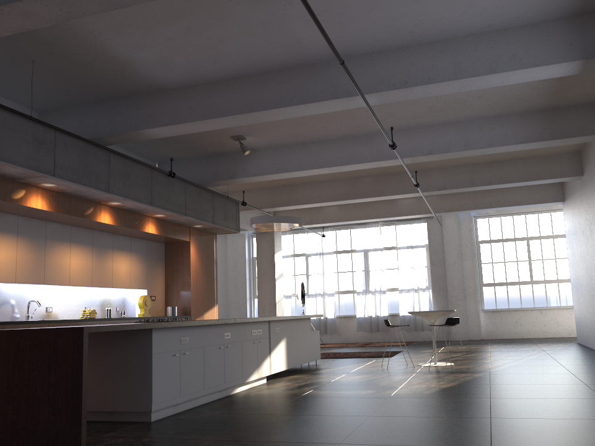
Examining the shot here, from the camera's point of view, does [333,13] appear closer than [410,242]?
Yes

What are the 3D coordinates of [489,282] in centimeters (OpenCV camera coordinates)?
(589, 183, 1658)

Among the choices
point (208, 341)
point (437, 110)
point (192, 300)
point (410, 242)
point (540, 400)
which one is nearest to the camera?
point (540, 400)

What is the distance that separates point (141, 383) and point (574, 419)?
3.98 meters

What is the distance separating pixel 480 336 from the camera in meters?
16.2

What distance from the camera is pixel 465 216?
16.8 metres

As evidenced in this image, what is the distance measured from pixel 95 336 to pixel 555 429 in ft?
14.3

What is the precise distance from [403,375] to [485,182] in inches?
197

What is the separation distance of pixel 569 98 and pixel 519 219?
916cm

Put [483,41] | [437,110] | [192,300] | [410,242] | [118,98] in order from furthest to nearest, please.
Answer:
1. [410,242]
2. [192,300]
3. [437,110]
4. [118,98]
5. [483,41]

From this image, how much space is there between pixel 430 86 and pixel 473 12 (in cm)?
89

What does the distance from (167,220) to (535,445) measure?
288 inches

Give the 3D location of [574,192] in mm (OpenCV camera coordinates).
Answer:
(6117, -678, 11954)

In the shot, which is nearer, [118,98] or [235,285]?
[118,98]

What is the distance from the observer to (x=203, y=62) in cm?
654

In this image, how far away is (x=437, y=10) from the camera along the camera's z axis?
5.55 metres

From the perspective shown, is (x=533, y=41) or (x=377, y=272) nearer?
(x=533, y=41)

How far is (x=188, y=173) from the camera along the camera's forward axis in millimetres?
10406

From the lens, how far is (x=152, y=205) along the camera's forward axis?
8.53 meters

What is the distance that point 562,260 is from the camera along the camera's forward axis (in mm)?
16002

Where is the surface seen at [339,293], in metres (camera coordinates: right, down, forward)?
(1.39, 2.32, 17.89)

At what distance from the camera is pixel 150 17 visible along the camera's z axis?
5.55m

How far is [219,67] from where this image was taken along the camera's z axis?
263 inches
